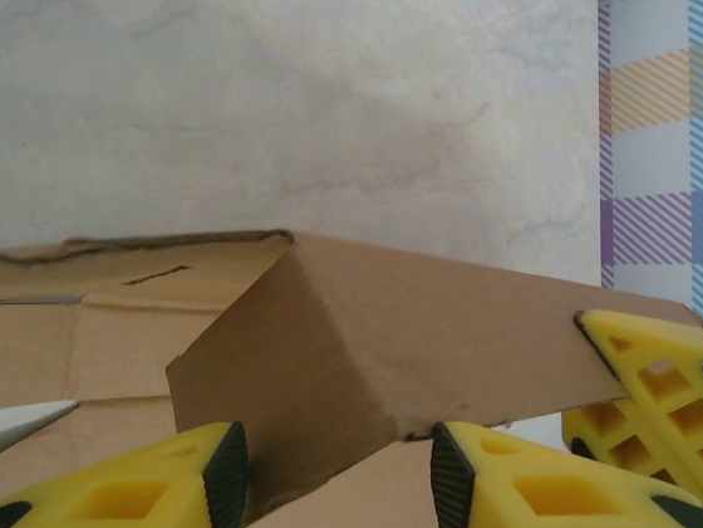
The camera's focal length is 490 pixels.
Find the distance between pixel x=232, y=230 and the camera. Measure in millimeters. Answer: 274
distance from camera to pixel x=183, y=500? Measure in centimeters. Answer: 6.1
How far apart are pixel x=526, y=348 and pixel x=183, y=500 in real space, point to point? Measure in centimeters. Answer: 10.0
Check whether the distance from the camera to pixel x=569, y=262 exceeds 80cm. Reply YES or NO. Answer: NO.
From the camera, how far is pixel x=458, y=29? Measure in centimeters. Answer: 41.7
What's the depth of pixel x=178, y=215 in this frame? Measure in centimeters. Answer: 25.3
